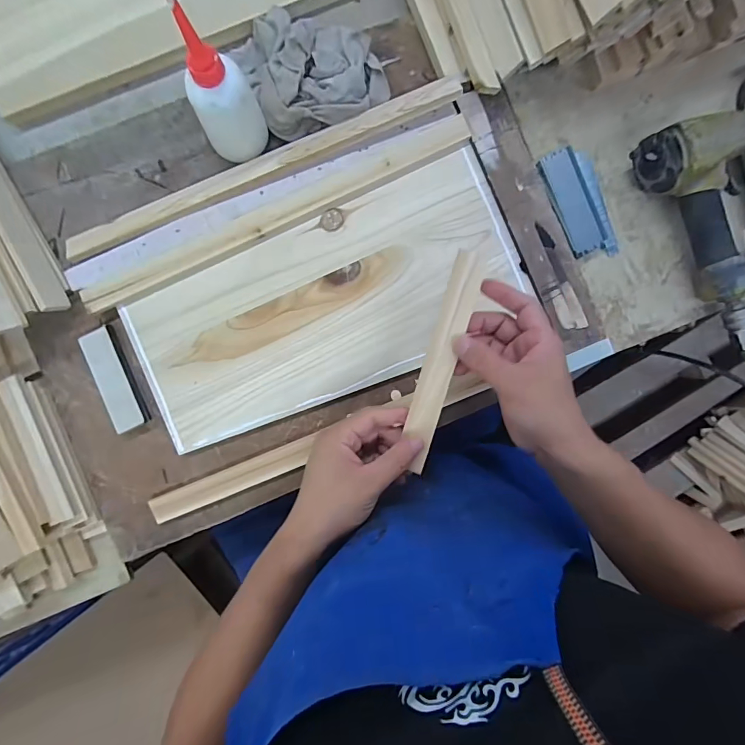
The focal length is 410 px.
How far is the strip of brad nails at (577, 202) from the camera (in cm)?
46.8
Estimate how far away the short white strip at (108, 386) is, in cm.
43.7
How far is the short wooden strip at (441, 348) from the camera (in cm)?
36.4
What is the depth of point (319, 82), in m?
0.411
